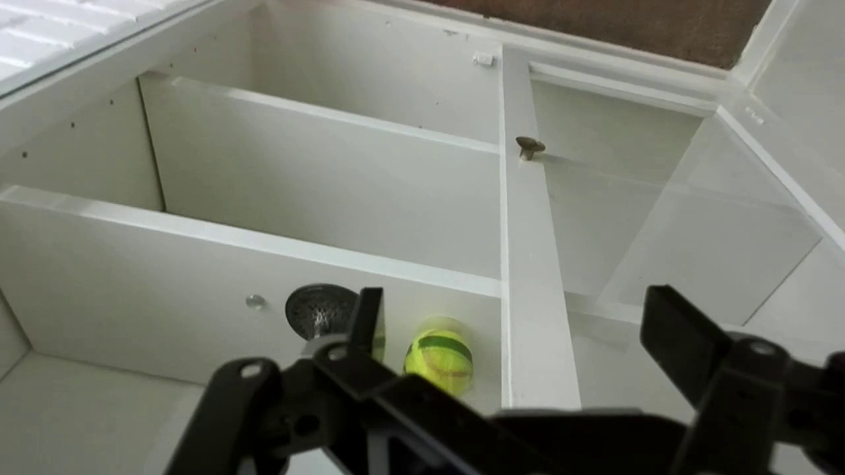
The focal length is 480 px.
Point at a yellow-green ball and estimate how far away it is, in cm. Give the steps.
Location: (439, 363)
Edge pixels: (412, 343), (472, 372)
Size in pixels = √((472 - 412)² + (372 - 343)²) = 67 px
Real size ≈ 5.9 cm
Depth = focal length × real size / size in pixels = 480 × 5.9 / 67 = 42.3 cm
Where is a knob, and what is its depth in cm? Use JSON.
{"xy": [530, 147], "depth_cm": 58.4}
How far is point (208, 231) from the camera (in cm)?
43.9
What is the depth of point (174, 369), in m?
0.566
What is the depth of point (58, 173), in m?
0.569
